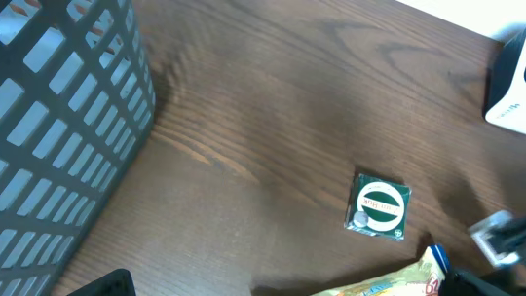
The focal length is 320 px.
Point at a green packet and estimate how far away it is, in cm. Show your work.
Location: (378, 196)
Edge pixels: (349, 201), (406, 213)
Span in pixels = √((406 − 349)² + (213 − 201)²) = 58 px
Physical span ≈ 6.5 cm
Depth = focal length × physical span ÷ span in pixels = 320 × 6.5 ÷ 58 = 35.9 cm
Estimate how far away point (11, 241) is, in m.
0.202
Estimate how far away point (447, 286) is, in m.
0.088
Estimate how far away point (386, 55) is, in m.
0.452
